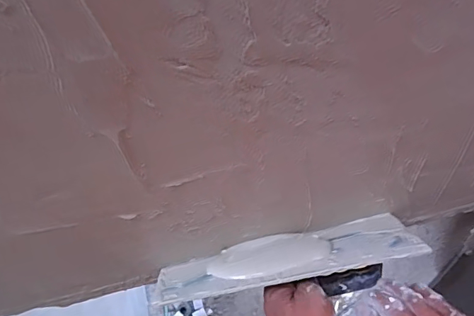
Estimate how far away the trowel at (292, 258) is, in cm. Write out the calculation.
Opposite edges: (156, 283), (413, 234)
Real size ≈ 28.7 cm
Size in the image = √((413 − 156)² + (283 − 234)²) = 262 px
Focal length ≈ 440 px
Depth = focal length × real size ÷ size in the image = 440 × 28.7 ÷ 262 = 48.2 cm
